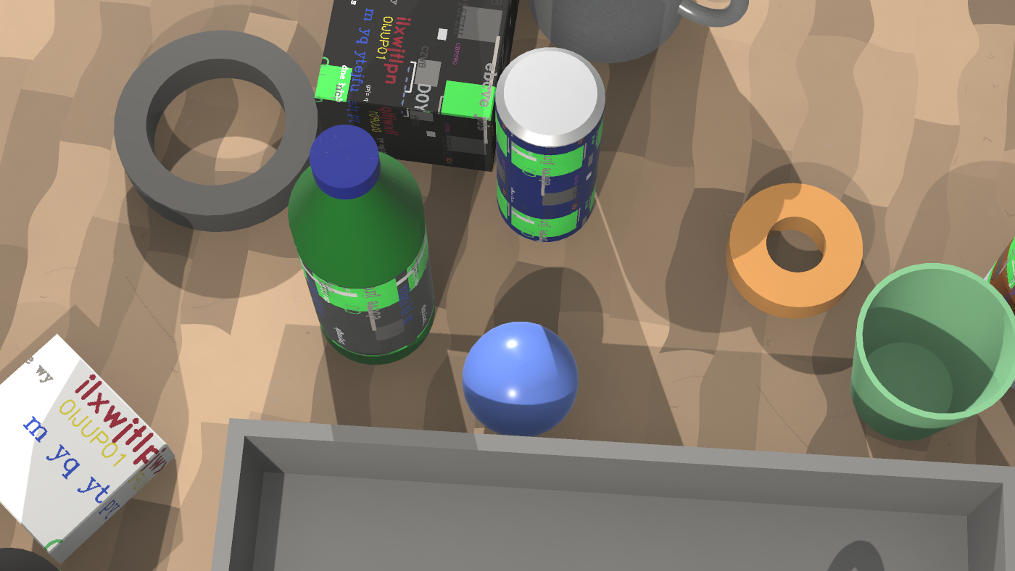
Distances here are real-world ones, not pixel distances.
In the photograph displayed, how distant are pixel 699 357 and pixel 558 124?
0.172 meters

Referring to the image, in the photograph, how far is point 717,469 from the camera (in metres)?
0.868

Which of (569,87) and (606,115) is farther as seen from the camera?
(606,115)

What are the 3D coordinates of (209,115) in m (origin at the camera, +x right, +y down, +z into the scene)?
(-0.167, -0.095, 1.006)

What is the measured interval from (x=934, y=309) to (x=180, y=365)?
0.395m

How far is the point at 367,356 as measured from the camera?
943 mm

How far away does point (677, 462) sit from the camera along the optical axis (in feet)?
2.825

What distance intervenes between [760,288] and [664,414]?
3.31 inches

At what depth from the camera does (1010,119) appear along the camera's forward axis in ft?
3.296

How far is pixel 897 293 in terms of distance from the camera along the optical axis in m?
0.902

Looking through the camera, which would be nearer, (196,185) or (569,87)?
(569,87)

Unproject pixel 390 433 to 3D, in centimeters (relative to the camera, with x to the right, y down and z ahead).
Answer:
(-5.6, 7.1, 86.6)

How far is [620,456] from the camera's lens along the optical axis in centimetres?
86.2

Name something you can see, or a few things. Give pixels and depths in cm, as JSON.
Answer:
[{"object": "cup", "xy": [931, 351], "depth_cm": 95.4}, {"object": "box", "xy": [69, 449], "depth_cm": 91.4}]

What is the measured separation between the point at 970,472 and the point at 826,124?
9.21 inches

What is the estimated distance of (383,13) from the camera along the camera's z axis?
0.951 metres

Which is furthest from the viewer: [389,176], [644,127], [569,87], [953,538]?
[644,127]

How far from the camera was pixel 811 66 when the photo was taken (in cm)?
101.6
